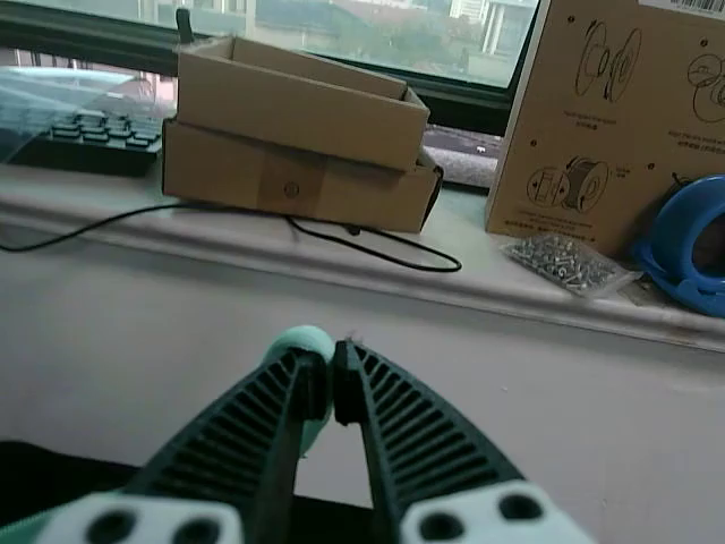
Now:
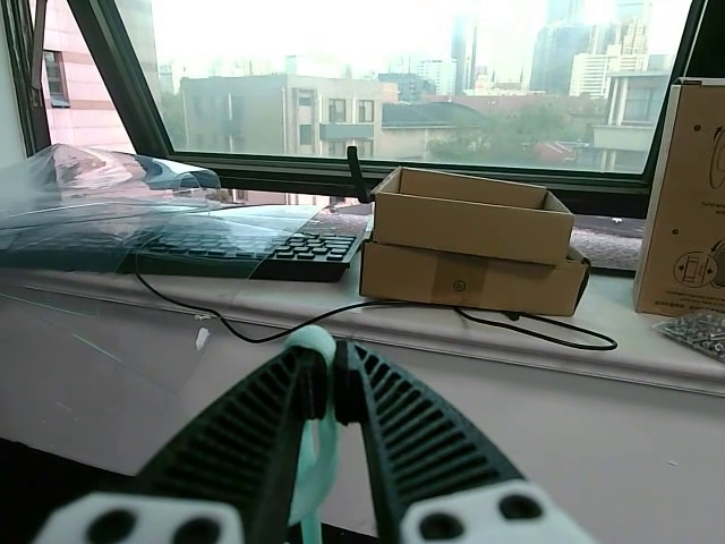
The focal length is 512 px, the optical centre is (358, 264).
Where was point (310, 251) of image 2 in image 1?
[105, 133]
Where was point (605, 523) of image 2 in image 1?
hidden
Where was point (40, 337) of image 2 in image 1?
out of view
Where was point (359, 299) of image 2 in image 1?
[162, 200]
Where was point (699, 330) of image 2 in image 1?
[545, 253]
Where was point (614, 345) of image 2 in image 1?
[458, 266]
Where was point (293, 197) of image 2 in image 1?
[113, 73]
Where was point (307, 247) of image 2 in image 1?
[103, 129]
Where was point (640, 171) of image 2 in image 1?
[505, 85]
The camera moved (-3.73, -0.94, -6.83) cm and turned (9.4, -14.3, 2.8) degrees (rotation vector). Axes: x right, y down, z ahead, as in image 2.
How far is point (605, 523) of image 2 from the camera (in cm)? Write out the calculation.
Match in image 1: hidden, so can't triangulate
Estimated depth: about 41.2 cm
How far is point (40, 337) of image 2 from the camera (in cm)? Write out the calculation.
Match in image 1: out of view, so can't triangulate
Estimated depth: about 48.1 cm
